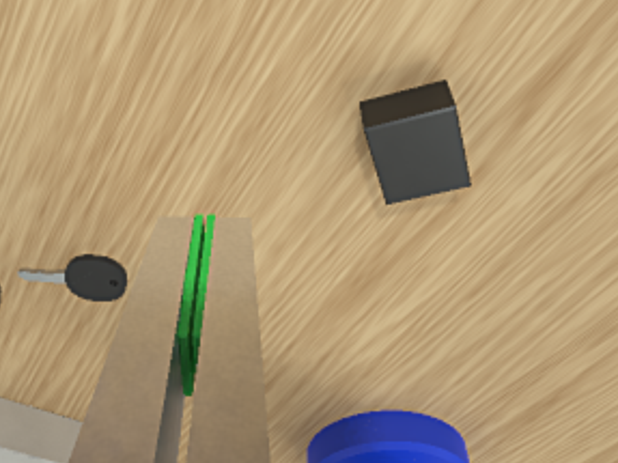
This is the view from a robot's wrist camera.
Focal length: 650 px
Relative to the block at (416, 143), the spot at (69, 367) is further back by 115 millimeters.
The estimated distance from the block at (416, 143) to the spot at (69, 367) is 218 millimeters.
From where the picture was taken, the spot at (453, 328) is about 315 millimeters away.
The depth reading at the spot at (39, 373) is 336 millimeters.
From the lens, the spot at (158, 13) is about 201 millimeters away.
